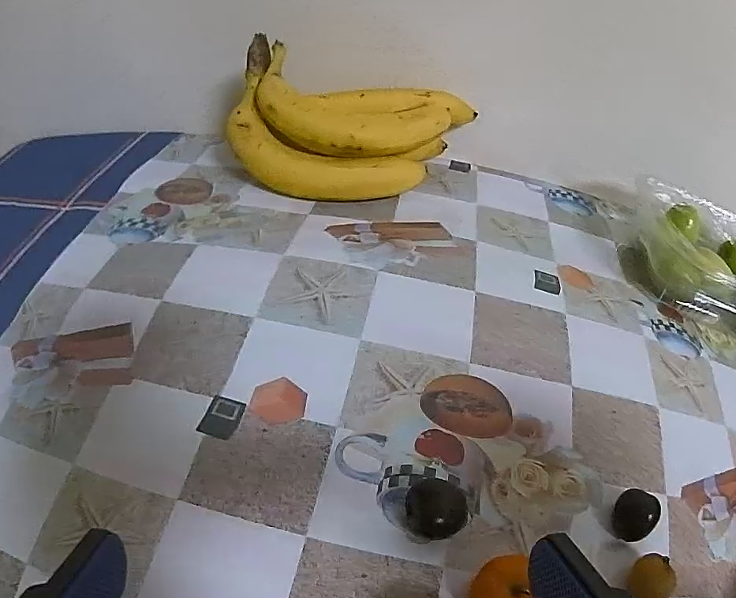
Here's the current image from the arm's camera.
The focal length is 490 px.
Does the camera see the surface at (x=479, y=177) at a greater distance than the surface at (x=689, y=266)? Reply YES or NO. YES
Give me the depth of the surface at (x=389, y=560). 19.7 centimetres
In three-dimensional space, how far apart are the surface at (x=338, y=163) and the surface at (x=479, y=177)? 14.6 centimetres
